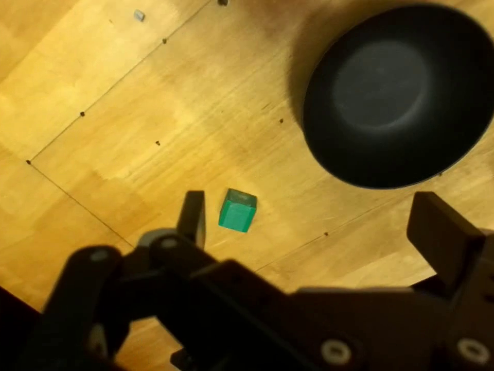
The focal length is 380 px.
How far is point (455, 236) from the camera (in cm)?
12.9
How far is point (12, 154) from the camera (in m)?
0.452
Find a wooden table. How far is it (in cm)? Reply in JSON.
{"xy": [39, 66], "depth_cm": 39.6}
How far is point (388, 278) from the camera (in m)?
0.533
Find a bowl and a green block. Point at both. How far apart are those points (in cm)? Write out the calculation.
Bowl: pixel (397, 100), depth: about 39.8 cm
Green block: pixel (237, 212), depth: about 45.2 cm
Gap in the image plane: about 20.9 cm
Depth gap = 45.2 - 39.8 = 5.4 cm
Total distance = sqrt(gap in the image plane^2 + depth gap^2) = sqrt(20.9^2 + 5.4^2) = 21.6 cm
